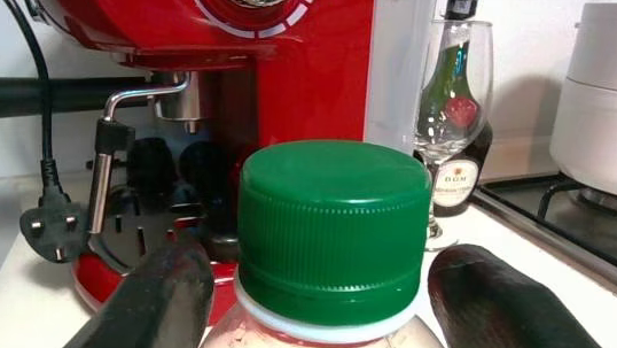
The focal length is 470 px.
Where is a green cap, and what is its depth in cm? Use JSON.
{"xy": [330, 236], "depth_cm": 6.4}
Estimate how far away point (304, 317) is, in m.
0.072
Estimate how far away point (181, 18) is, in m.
0.234
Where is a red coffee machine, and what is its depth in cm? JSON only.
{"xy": [226, 37], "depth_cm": 24.5}
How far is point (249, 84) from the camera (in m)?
0.283
